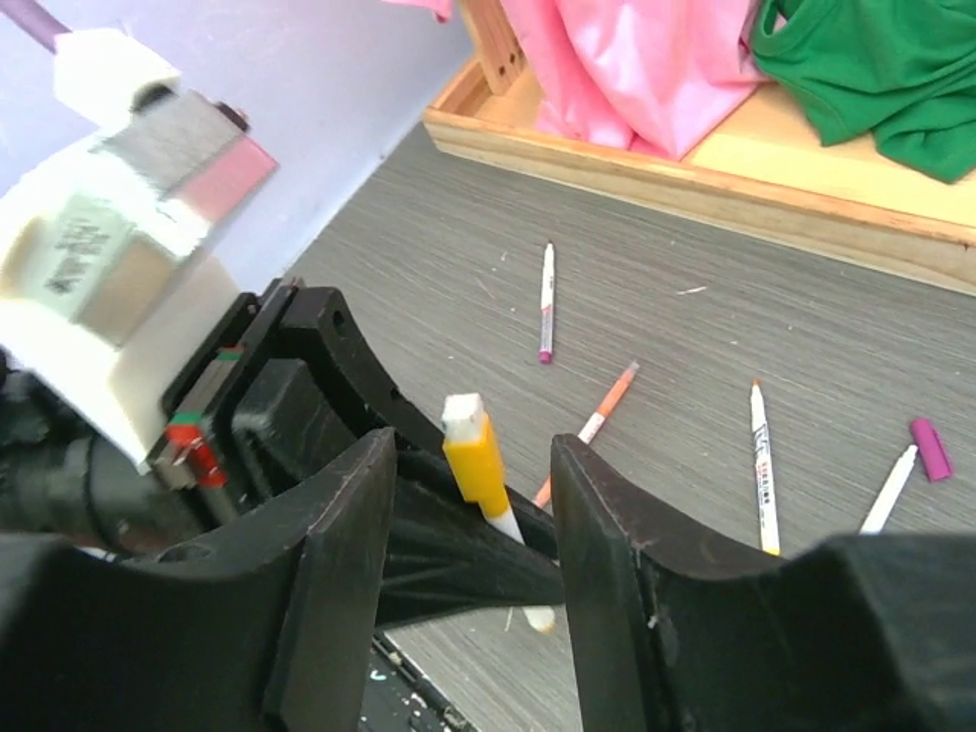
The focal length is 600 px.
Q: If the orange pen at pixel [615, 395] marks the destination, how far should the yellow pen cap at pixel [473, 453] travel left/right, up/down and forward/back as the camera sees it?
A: 11.0 centimetres to the right / 0.4 centimetres up / 31.8 centimetres forward
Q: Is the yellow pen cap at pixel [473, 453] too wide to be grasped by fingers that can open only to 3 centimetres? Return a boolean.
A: False
